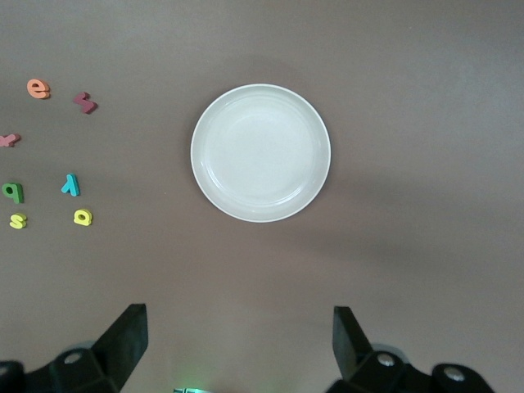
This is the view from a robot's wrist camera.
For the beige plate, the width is 20.0cm.
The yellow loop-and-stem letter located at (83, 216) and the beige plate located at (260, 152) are 30.9cm apart.
